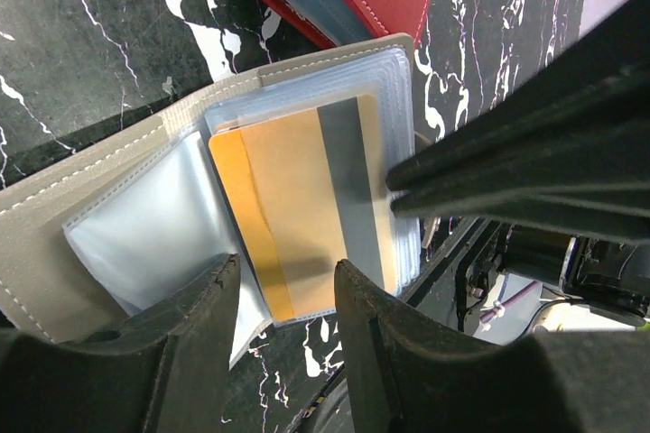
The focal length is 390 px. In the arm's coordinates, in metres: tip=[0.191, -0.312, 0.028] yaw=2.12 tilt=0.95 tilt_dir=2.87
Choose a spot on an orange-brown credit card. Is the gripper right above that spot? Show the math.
Orange-brown credit card: at (303, 225)
Going straight down, the gripper lands at: (284, 266)
Gap right in the picture ≈ 0.002 m
Gap up in the picture ≈ 0.017 m
Picture right, in the arm's axes = (cos(yaw), sin(yaw)) = (cos(2.12), sin(2.12)) = (-0.522, 0.853)
Picture up, in the arm's axes = (-sin(yaw), cos(yaw)) = (-0.853, -0.522)
Move = gap right × picture right + gap up × picture up = 0.002 × (-0.522, 0.853) + 0.017 × (-0.853, -0.522) = (-0.016, -0.007) m
New position = tip + move = (0.191, -0.312) + (-0.016, -0.007) = (0.175, -0.319) m
Length of the move = √((-0.016)² + (-0.007)²) = 0.017 m
Lined up (within 0.02 m)? 0.017 < 0.02, so yes
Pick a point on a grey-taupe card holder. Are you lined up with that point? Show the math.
Grey-taupe card holder: at (14, 243)
Going straight down, the gripper lands at: (284, 266)
Gap right in the picture ≈ -0.081 m
Gap up in the picture ≈ 0.027 m
Picture right, in the arm's axes = (cos(yaw), sin(yaw)) = (cos(2.12), sin(2.12)) = (-0.522, 0.853)
Picture up, in the arm's axes = (-sin(yaw), cos(yaw)) = (-0.853, -0.522)
Move = gap right × picture right + gap up × picture up = -0.081 × (-0.522, 0.853) + 0.027 × (-0.853, -0.522) = (0.019, -0.083) m
New position = tip + move = (0.191, -0.312) + (0.019, -0.083) = (0.210, -0.395) m
Length of the move = √(0.019² + (-0.083)²) = 0.085 m
Lined up (within 0.02 m)? 0.085 ≥ 0.02, so no
